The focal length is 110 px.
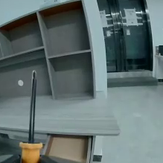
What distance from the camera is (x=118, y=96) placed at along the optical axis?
263.4 cm

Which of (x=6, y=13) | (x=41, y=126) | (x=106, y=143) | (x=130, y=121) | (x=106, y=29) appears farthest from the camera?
(x=106, y=29)

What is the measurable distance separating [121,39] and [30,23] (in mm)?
3055

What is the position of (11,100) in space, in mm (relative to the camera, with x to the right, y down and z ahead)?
(-543, 138, 761)

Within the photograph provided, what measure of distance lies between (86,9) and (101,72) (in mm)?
405

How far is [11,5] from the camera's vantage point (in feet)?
2.157

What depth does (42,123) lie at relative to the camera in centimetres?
45.5

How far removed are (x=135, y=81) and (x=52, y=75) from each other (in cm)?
300.2

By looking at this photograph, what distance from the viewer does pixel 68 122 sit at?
1.527 feet

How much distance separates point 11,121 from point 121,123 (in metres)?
1.562

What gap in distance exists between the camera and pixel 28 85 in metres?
0.821

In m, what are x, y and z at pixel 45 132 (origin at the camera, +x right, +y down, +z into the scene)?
(-0.131, 0.202, 0.403)

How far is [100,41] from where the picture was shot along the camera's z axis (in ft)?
2.448

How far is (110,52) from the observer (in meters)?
3.398

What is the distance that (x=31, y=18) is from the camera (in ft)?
2.137

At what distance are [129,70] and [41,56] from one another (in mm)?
3212

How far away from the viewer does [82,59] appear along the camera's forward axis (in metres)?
0.775

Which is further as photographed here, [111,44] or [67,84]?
[111,44]

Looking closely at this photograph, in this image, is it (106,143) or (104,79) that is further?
(106,143)

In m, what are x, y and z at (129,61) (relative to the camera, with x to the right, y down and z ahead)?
(1.368, -0.578, 3.438)

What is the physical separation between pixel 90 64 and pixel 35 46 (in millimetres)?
395

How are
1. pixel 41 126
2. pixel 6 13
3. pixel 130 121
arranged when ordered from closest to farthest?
pixel 41 126
pixel 6 13
pixel 130 121

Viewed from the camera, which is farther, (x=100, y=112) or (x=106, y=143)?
(x=106, y=143)
